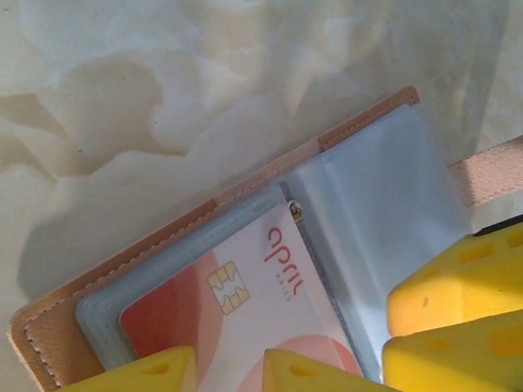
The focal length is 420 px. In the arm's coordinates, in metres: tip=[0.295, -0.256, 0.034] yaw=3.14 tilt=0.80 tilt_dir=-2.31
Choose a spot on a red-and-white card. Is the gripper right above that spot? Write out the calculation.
Red-and-white card: at (255, 298)
Spot straight below the gripper: (211, 363)
Offset right in the picture: about 0.012 m
Offset up in the picture: about 0.015 m
Picture right, in the arm's axes = (cos(yaw), sin(yaw)) = (cos(3.14), sin(3.14)) = (-1.000, 0.002)
Picture up, in the arm's axes = (-sin(yaw), cos(yaw)) = (-0.002, -1.000)
Move = offset right * picture right + offset up * picture up = 0.012 * (-1.000, 0.002) + 0.015 * (-0.002, -1.000) = (-0.012, -0.015) m
Goal = tip + move = (0.295, -0.256) + (-0.012, -0.015) = (0.283, -0.271) m
Length of the move = sqrt((-0.012)^2 + (-0.015)^2) = 0.019 m
Lined up (within 0.02 m)? 0.019 < 0.02, so yes
